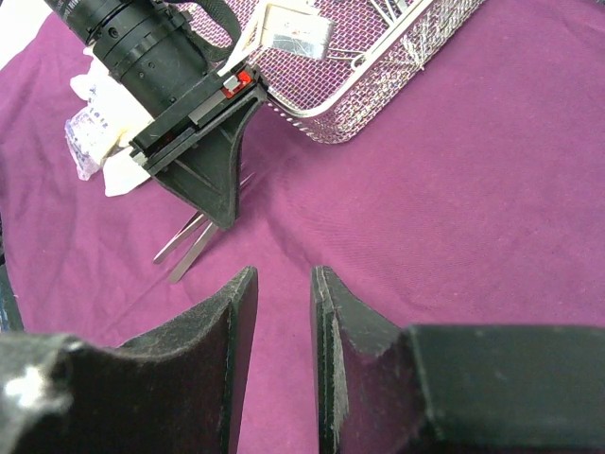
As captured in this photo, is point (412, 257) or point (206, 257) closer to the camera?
point (412, 257)

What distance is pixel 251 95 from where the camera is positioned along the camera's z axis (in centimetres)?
23.8

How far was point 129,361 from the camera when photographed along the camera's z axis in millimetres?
42

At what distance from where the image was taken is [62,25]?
1.947ft

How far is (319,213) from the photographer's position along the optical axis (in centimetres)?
31.6

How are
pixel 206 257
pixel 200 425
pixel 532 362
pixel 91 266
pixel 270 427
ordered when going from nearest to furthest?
pixel 532 362 < pixel 200 425 < pixel 270 427 < pixel 206 257 < pixel 91 266

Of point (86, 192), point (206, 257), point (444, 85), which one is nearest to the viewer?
point (444, 85)

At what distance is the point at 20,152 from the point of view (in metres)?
0.52

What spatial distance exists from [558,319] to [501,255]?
0.05 metres

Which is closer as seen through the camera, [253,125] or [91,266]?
[253,125]

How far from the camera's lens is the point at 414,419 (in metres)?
0.04

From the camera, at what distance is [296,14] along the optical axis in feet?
0.73

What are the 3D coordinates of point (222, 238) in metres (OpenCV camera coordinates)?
(-0.075, 0.008, 0.347)

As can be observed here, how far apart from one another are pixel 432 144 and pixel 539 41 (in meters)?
0.12

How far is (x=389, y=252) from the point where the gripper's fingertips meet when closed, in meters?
0.15

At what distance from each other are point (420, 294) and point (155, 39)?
0.24m

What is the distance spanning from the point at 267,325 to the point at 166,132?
6.53 inches

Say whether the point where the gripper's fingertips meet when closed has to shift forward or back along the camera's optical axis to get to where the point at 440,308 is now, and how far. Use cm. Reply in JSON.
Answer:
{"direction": "forward", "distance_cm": 11.0}

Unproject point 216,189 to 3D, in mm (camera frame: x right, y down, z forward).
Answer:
(-67, -32, 289)

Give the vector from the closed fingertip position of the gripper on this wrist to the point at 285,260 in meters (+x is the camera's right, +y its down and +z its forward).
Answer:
(-0.007, 0.009, 0.167)

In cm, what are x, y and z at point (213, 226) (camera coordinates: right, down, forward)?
(-8.4, -0.4, 34.8)

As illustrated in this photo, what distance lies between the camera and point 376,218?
297mm

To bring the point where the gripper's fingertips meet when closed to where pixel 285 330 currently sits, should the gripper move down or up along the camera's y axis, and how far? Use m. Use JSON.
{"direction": "down", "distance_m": 0.063}

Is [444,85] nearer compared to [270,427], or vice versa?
[270,427]

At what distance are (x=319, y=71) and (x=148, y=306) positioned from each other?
281mm

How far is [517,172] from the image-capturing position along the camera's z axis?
0.882 feet

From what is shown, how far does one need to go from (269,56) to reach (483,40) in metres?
0.21
